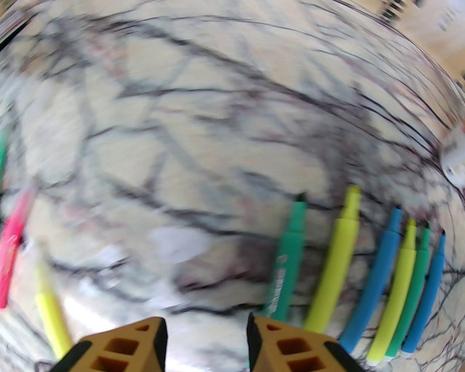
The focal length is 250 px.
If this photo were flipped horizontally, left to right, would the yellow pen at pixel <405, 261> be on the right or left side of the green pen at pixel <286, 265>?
left
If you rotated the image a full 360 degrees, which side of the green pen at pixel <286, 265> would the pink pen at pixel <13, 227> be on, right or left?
left
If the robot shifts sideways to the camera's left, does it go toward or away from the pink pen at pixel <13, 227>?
toward
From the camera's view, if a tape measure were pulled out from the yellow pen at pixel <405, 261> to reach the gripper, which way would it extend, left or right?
left
